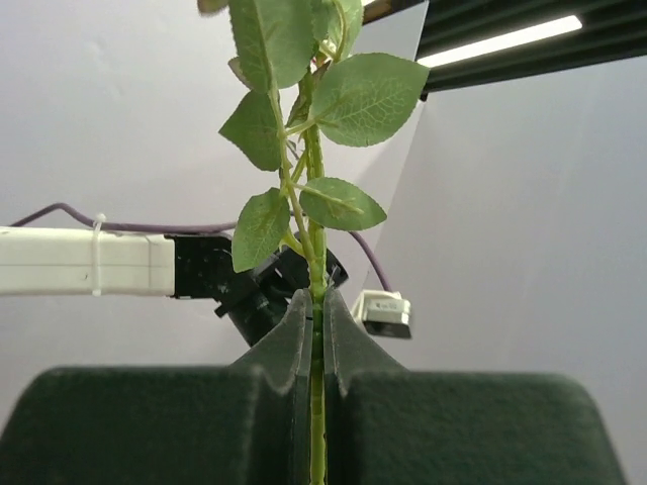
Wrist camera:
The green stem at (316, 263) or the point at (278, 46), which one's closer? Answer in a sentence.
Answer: In the comparison between the point at (278, 46) and the green stem at (316, 263), the closer to the camera is the point at (278, 46).
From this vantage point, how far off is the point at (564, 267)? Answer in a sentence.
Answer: In camera coordinates, the point at (564, 267) has a depth of 61.0 cm.
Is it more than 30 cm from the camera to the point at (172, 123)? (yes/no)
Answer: Yes.
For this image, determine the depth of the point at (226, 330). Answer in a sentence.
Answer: The distance between the lens and the point at (226, 330) is 81.5 cm.
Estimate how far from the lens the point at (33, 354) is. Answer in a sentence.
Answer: The point at (33, 354) lies at roughly 64.7 cm from the camera.
